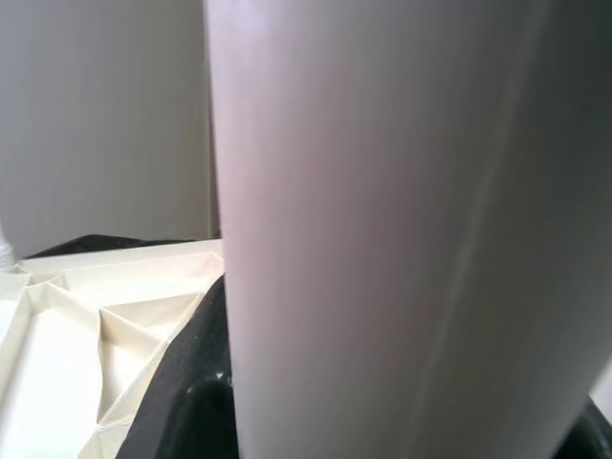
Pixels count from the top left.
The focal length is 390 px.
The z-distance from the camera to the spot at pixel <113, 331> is 14.1 inches.
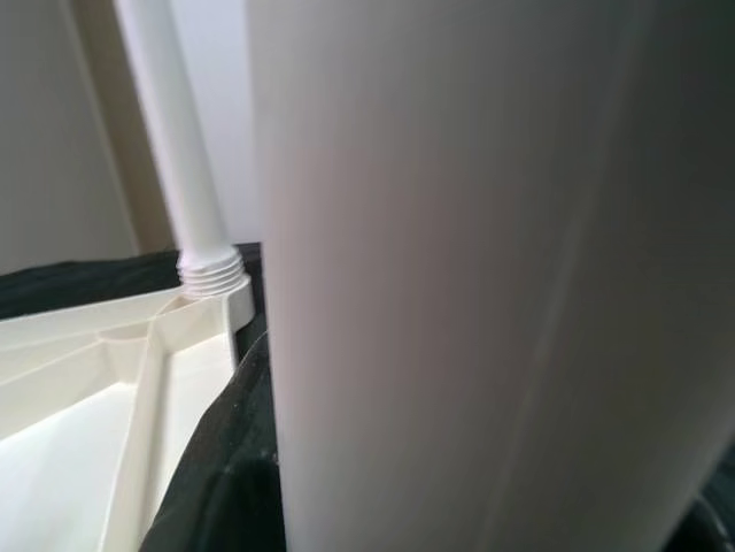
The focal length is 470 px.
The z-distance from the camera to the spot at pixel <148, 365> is 12.3 inches.
